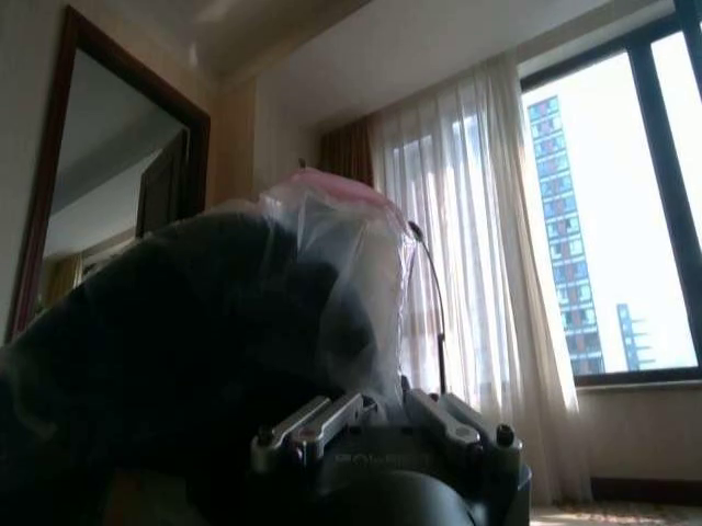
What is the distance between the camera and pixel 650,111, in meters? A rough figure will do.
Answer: 2.42 m
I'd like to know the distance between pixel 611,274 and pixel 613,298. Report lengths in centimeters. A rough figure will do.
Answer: 12 cm
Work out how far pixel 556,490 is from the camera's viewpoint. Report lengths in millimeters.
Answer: 2059 mm
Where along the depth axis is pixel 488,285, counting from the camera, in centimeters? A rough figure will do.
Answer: 250 cm
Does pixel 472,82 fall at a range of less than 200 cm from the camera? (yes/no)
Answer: no
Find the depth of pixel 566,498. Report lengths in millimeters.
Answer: 2052 mm
